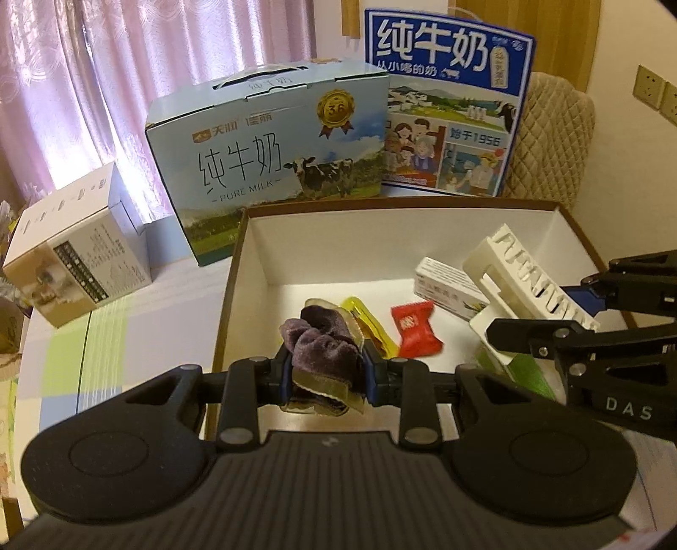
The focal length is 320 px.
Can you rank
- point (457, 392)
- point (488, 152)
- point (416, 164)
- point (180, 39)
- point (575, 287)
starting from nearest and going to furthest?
1. point (457, 392)
2. point (575, 287)
3. point (488, 152)
4. point (416, 164)
5. point (180, 39)

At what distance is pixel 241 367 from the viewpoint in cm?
9.6

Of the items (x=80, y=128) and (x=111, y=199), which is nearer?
(x=111, y=199)

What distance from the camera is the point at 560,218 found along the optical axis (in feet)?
0.933

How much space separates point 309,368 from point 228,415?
4.8cm

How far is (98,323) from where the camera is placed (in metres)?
0.335

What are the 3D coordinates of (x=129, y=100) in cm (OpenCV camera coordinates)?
(-78.1, -65.7, 91.3)

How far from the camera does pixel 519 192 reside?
575 mm

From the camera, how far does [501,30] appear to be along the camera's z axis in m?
0.265

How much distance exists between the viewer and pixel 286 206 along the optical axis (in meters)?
0.284

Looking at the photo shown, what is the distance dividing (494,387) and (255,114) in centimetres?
30.9

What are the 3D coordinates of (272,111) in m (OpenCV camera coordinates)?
(-0.060, -0.163, 0.293)

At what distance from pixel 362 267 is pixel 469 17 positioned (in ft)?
1.479

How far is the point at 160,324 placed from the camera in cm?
33.7

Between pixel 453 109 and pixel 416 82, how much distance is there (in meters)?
0.064

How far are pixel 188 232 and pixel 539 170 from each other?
0.696 meters

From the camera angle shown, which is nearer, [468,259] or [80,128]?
[468,259]

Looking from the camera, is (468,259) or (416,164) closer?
(468,259)

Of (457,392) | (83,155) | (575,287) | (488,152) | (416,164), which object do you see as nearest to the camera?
(457,392)

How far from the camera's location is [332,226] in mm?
304

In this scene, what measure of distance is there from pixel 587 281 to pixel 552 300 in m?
0.029

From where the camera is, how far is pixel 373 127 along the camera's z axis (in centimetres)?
36.1

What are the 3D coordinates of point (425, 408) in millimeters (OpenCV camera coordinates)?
(24, 35, 72)
